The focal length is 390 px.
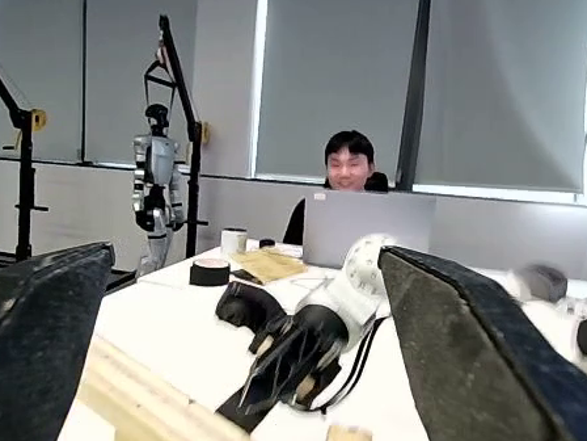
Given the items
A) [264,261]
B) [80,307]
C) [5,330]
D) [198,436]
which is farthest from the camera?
[264,261]

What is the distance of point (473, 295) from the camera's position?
6.9 cm

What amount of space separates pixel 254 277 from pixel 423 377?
84.7cm

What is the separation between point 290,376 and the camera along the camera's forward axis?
0.278 m

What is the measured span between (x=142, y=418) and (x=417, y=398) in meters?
0.151

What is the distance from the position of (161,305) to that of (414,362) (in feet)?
2.327

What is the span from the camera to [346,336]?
1.059 feet

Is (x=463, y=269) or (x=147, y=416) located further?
(x=147, y=416)

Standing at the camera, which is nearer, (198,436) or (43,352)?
(43,352)

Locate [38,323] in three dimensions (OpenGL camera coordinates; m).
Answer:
(-0.043, -0.017, -0.063)

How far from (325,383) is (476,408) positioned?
0.278 metres

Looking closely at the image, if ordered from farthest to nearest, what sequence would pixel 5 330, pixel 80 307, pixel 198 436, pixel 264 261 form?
1. pixel 264 261
2. pixel 198 436
3. pixel 80 307
4. pixel 5 330

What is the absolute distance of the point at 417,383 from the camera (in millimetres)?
82

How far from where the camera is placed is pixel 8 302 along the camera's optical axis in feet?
0.189

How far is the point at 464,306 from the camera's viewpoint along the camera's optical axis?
68 mm

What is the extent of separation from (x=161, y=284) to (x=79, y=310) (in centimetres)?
81.6

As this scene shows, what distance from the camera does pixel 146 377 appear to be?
20.2cm

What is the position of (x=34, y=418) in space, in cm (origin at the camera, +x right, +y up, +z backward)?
(-4.3, -3.3, -6.2)

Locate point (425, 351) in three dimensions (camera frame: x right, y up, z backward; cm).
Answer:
(2.5, -2.5, -7.8)

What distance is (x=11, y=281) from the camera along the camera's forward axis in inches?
2.46

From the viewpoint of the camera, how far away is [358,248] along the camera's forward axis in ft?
1.195

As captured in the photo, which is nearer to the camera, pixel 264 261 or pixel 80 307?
pixel 80 307

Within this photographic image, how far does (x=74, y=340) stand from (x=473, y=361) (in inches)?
2.81
